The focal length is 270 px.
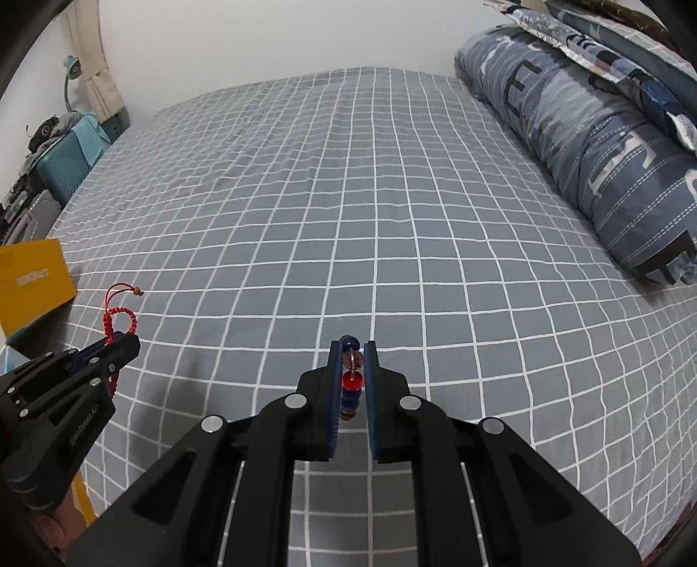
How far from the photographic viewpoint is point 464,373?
0.717 ft

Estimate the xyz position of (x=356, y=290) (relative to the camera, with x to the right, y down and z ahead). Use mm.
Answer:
(0, 6, 281)

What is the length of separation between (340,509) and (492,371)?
0.587ft

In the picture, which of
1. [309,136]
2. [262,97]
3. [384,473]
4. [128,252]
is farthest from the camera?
[262,97]

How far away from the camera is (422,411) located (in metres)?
0.07

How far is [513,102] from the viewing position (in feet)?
1.45

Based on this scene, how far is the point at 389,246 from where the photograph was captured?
0.32 metres

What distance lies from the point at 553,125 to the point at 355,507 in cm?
63.3

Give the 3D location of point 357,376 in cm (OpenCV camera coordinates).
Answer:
(0.1, 4.0, 11.2)

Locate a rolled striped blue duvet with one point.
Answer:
(601,144)

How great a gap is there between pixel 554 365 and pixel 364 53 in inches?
39.42

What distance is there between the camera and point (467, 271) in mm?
291

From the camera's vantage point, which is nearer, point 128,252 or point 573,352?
point 573,352

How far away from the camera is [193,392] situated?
20.9cm

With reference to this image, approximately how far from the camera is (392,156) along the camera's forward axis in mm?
461

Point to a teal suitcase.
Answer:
(65, 165)

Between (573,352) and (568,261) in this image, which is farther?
(568,261)

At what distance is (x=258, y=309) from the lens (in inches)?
10.58

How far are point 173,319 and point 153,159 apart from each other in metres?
0.63
